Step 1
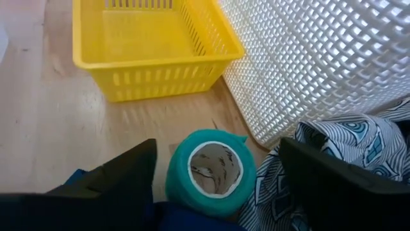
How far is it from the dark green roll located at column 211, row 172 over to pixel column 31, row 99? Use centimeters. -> Somewhere around 15.1 centimetres.
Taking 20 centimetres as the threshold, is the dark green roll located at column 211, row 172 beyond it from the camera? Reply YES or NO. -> NO
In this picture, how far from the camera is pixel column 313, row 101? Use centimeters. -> Its depth is about 11.6 centimetres.
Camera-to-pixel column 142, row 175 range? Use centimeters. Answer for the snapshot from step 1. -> Its depth is about 8.5 centimetres.
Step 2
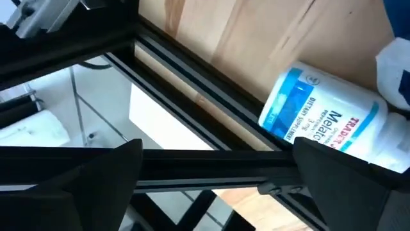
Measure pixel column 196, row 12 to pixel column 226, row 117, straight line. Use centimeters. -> Around 10.7 centimetres, point to point.
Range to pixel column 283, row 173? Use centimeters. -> Close to 14.7 centimetres.
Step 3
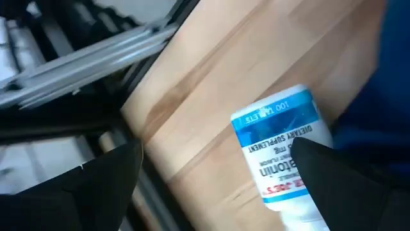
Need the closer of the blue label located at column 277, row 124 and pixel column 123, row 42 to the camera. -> Closer: the blue label located at column 277, row 124
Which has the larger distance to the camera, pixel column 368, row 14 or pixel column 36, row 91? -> My answer is pixel column 36, row 91.
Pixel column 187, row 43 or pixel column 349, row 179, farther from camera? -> I'd go with pixel column 187, row 43.
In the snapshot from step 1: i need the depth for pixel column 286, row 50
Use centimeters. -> I'd estimate 12.4 centimetres.
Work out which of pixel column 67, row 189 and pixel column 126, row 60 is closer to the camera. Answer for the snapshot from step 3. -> Pixel column 67, row 189 is nearer the lens.
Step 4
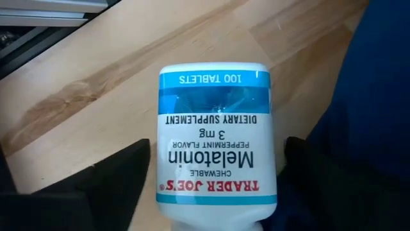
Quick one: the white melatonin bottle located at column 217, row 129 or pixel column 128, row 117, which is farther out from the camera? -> That's pixel column 128, row 117.
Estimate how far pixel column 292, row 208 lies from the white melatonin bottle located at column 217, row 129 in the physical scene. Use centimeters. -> ~6.0 centimetres
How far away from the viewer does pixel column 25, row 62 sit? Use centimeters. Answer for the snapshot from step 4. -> Somewhere near 14.7 centimetres.
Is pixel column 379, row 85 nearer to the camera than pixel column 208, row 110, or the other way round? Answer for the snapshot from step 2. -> Pixel column 379, row 85.
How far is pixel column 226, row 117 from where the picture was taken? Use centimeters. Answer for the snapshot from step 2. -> Close to 22.1 centimetres.
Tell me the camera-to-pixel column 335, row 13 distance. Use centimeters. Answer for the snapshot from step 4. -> Depth: 12.3 centimetres.
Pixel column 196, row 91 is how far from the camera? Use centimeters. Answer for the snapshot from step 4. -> It's 8.9 centimetres away.
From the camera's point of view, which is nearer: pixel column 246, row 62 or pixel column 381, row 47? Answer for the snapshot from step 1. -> Pixel column 381, row 47 sits closer.
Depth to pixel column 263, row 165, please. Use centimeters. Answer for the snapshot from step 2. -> Maybe 14.6 centimetres.
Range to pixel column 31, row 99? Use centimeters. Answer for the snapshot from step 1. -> It's about 16.2 centimetres away.
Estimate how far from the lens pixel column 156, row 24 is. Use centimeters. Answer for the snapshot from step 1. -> Roughly 24.1 centimetres.
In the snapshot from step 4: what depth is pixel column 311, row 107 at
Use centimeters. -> About 11.7 centimetres from the camera.
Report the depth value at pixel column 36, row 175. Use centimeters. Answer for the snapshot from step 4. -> Roughly 13.4 centimetres.
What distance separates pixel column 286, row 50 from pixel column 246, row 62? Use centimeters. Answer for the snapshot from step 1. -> Around 4.5 centimetres, point to point.
